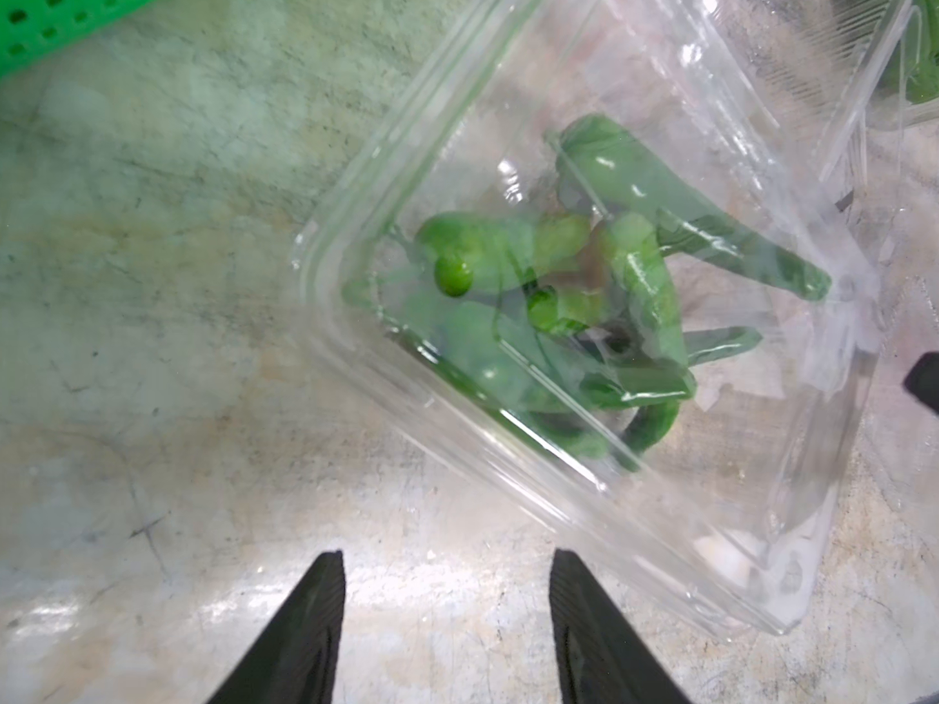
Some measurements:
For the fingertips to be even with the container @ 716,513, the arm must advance 3.8 inches.
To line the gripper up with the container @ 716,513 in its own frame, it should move 5.3 inches right and 3.5 inches down.
